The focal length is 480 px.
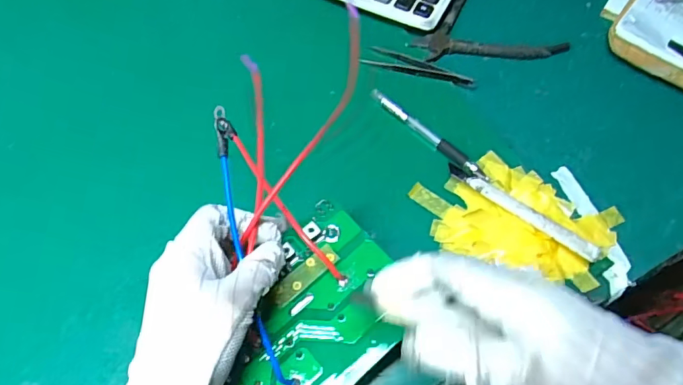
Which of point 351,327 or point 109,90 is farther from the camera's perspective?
point 109,90

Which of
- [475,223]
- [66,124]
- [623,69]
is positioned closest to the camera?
[475,223]

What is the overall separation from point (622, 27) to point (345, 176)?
1.036 ft

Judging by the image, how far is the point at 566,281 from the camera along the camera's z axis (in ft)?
1.245

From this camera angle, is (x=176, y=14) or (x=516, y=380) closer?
(x=516, y=380)

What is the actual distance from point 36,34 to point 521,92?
0.560 meters

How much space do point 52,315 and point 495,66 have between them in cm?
55.5

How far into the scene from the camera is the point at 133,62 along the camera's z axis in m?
0.619

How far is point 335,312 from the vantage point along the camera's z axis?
1.061ft

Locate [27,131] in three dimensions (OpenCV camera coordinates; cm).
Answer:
(-37.3, -7.2, 56.9)

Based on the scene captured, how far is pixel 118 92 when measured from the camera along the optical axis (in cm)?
61.6

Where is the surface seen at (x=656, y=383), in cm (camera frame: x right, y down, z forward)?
(14.7, 8.9, 22.5)

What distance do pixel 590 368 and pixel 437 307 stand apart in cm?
8.0

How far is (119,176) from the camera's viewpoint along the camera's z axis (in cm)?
61.0

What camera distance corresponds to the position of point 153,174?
0.628 m

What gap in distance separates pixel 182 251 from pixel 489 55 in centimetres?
35.8

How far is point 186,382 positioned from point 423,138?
0.937 ft

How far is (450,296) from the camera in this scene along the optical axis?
0.269m

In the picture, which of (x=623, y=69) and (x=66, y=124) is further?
(x=66, y=124)

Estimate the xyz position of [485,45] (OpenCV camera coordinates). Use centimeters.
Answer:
(14.3, -14.5, 47.8)

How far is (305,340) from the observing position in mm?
315

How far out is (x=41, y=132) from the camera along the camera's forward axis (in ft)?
1.886

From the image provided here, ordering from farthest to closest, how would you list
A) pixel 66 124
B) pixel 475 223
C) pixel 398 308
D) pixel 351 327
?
1. pixel 66 124
2. pixel 475 223
3. pixel 351 327
4. pixel 398 308
